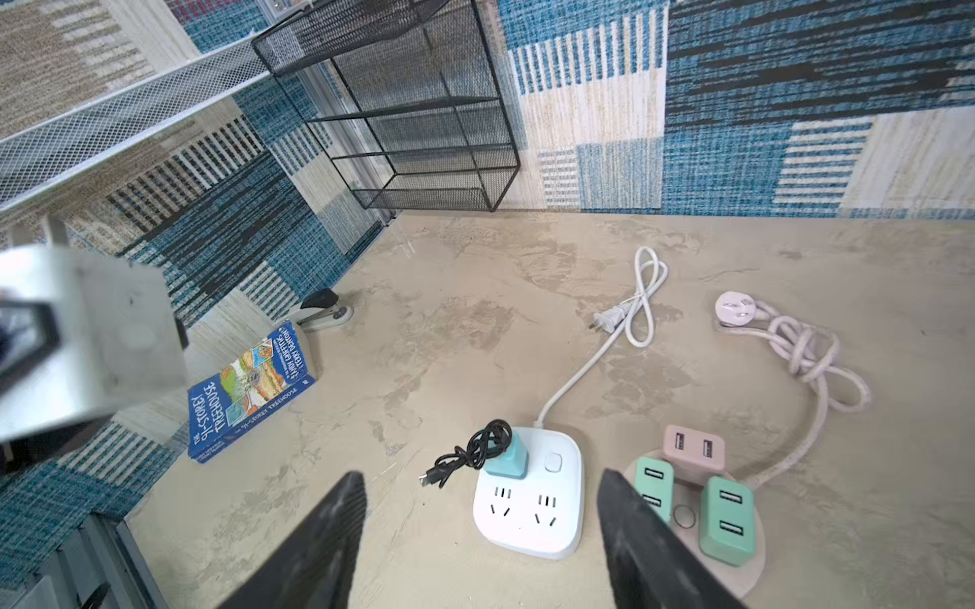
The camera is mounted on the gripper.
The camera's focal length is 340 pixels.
Query: Would the horizontal pixel coordinate of the centre be larger than that of the teal adapter at <726, 538>?
Result: no
Query: If the white square power strip at <529, 510> were turned to face the teal adapter at <726, 538>, would it be facing to the right or left in the photo?
Result: right
